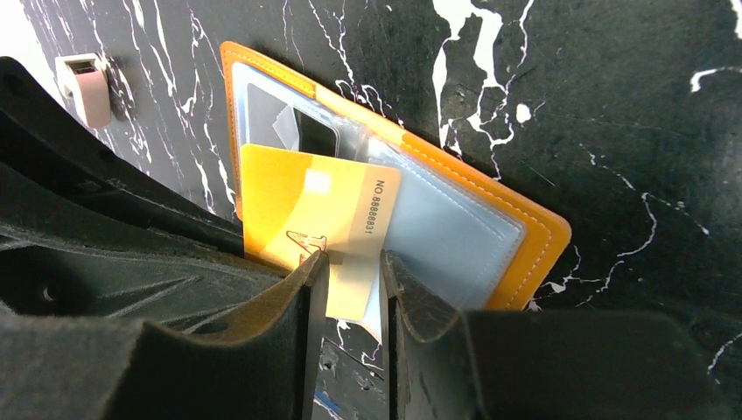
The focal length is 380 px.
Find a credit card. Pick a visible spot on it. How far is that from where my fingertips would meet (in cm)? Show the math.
Where the fingertips would meet: at (351, 259), depth ≈ 14.9 cm
Credit card: at (318, 199), depth ≈ 13.5 cm
Forward = object depth − fingertip depth = 13.5 − 14.9 = -1.4 cm
Right of the fingertips ≈ -1.1 cm
Down from the fingertips ≈ -2.3 cm
Distance = √(forward² + right² + down²) = √((-1.4)² + (-1.1)² + (-2.3)²) = 2.9 cm
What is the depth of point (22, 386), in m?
0.030
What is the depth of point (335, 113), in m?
0.136
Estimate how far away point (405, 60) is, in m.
0.116
